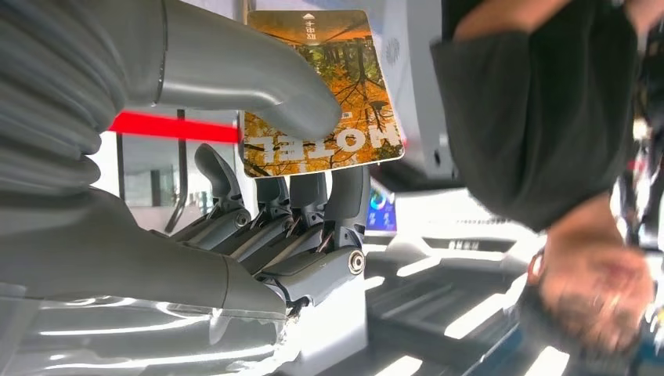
depth to pixel (430, 73):
101.1 cm
